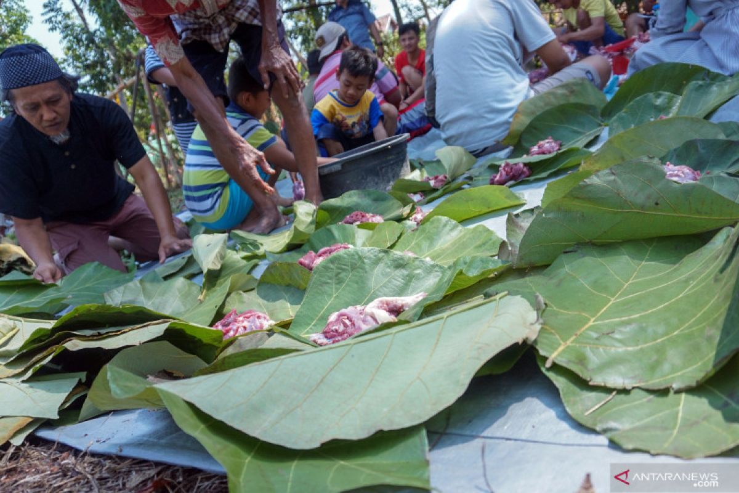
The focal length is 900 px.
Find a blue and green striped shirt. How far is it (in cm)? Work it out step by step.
Pixel: (212, 172)
Endpoints: (189, 211), (247, 113)
Apparent size = √((247 - 189)² + (211 - 113)²) = 114 px
True size ≈ 41.3 cm
Depth = focal length · true size / apparent size = 900 · 41.3 / 114 = 326.1 cm
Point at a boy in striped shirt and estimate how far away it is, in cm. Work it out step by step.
Pixel: (215, 179)
Endpoints: (214, 229), (246, 62)
Apparent size = √((246 - 214)² + (229 - 62)²) = 170 px
True size ≈ 62.1 cm
Depth = focal length · true size / apparent size = 900 · 62.1 / 170 = 328.8 cm
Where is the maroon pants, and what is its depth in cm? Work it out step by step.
Pixel: (99, 233)
Endpoints: (52, 247), (183, 225)
Apparent size = √((183 - 52)² + (247 - 225)²) = 133 px
True size ≈ 51.4 cm
Depth = focal length · true size / apparent size = 900 · 51.4 / 133 = 347.8 cm
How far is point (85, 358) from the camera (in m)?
2.00
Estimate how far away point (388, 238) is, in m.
2.25
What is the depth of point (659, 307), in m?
1.70
